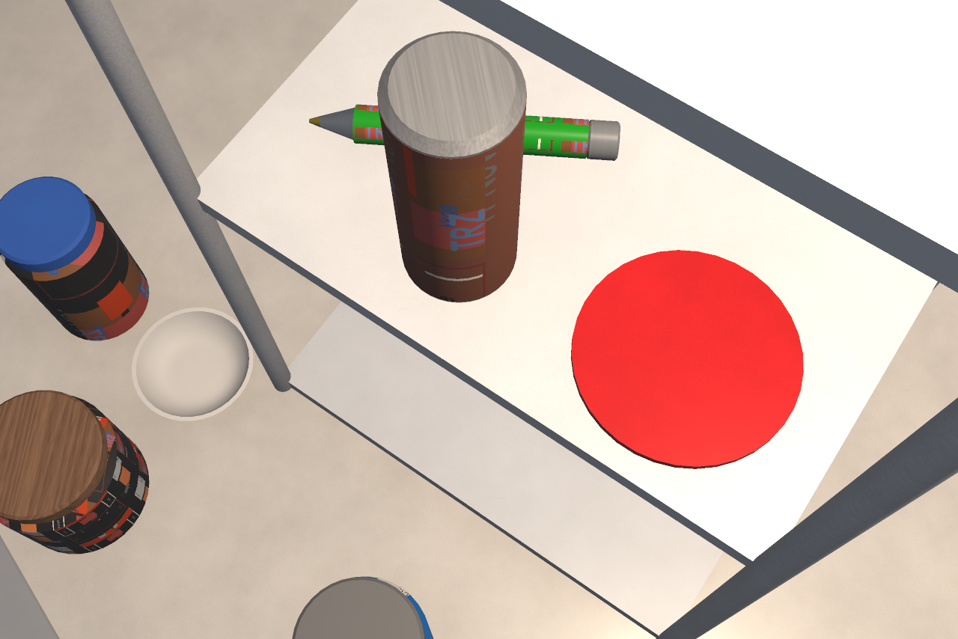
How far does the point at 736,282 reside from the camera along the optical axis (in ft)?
1.628

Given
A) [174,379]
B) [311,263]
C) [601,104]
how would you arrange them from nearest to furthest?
[311,263]
[601,104]
[174,379]

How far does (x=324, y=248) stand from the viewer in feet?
1.668

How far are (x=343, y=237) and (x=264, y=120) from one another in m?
0.076

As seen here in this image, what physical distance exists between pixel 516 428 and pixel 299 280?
0.648ft

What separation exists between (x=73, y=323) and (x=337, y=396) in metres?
0.188

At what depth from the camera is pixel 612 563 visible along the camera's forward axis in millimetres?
713

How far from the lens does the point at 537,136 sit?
0.511 meters

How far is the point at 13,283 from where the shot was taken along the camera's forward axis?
2.641ft

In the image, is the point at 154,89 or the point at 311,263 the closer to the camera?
the point at 311,263

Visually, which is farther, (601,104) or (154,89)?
(154,89)

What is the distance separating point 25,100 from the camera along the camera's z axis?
2.842 ft

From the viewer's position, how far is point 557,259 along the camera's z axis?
50.6 centimetres

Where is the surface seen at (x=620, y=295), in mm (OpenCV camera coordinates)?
(64, -11, 494)

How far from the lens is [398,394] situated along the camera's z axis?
75.8cm

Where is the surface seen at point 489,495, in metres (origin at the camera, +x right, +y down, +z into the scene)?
(0.007, 0.118, 0.730)

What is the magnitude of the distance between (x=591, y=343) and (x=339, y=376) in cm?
31.6
